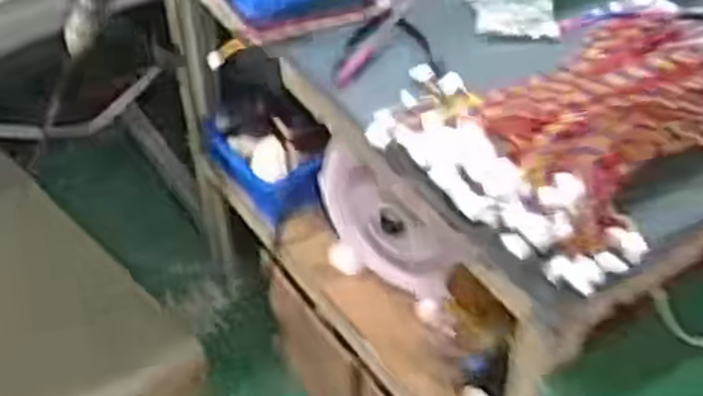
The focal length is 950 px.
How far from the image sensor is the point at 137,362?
68.06 inches

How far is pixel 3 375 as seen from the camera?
5.749ft

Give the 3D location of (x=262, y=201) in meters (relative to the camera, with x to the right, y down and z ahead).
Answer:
(-0.137, 0.004, 1.452)

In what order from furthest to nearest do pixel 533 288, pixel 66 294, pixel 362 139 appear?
pixel 66 294 > pixel 362 139 > pixel 533 288

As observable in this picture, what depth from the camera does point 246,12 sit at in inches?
46.36

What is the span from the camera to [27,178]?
170.6 centimetres

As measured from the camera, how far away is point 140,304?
67.71 inches

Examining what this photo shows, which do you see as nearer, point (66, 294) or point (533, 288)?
point (533, 288)

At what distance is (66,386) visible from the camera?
1741mm

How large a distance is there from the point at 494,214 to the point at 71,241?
1.050 metres

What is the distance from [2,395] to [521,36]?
3.921 feet

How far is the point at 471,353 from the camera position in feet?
3.800

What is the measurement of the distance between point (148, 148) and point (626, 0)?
1076 millimetres

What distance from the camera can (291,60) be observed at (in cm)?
110.8

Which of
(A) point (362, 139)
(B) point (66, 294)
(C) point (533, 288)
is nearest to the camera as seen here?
(C) point (533, 288)

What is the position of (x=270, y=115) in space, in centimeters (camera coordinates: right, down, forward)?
(-13.1, -13.2, 151.4)

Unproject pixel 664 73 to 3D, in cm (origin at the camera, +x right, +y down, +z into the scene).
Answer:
(32.1, -13.0, 101.1)

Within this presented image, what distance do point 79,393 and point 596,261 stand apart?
1.181 meters

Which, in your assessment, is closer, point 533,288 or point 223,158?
point 533,288

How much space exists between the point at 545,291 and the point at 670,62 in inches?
12.06

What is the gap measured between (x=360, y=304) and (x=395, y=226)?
17.5 centimetres

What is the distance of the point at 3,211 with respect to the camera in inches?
67.06

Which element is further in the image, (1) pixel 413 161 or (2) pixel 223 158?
(2) pixel 223 158
